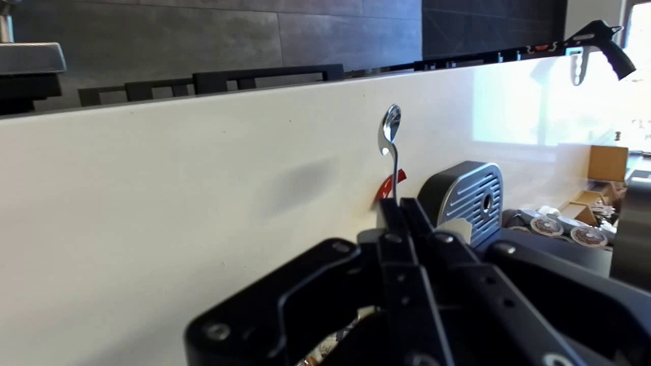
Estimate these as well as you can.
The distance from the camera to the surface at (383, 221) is six inches.
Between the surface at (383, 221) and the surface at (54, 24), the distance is forty inches.
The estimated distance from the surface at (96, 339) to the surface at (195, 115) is six inches.
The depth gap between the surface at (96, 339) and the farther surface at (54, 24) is twenty-four inches.
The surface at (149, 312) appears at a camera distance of ten inches.
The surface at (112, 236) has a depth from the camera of nine inches.
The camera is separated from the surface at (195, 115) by ten inches.
